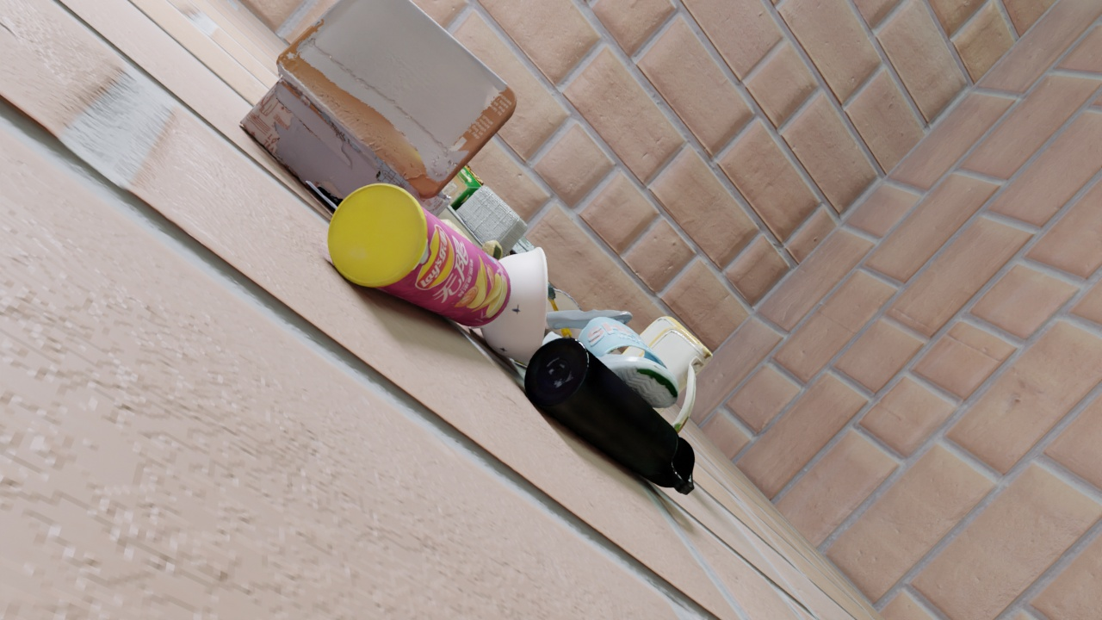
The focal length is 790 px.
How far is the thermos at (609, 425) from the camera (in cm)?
77.6
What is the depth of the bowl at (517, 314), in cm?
76.6
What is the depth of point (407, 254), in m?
0.592
